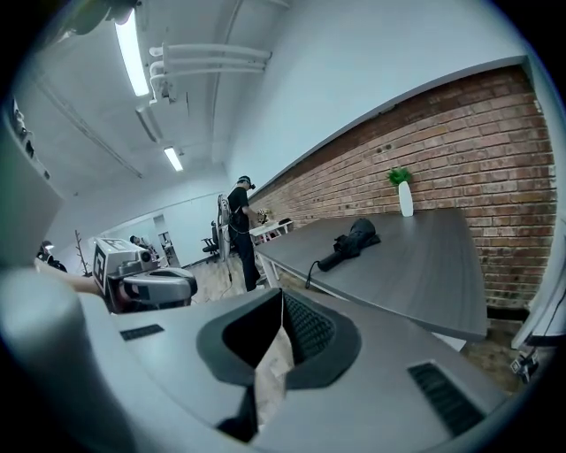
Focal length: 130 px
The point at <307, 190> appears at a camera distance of 151.7 cm.
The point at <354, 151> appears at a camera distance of 90.5 cm.
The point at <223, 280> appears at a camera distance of 233.6 cm.
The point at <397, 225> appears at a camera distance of 58.0 cm.
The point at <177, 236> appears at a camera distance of 355.8 cm.
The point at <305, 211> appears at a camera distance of 164.7 cm.
